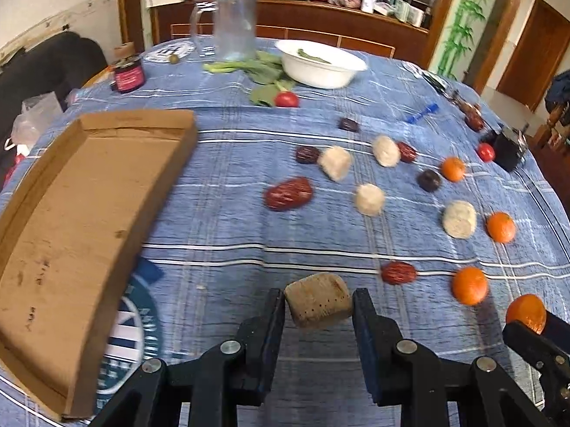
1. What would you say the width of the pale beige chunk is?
2.7 centimetres
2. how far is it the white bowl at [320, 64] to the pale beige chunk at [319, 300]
34.5 centimetres
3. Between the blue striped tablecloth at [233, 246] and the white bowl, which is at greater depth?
the white bowl
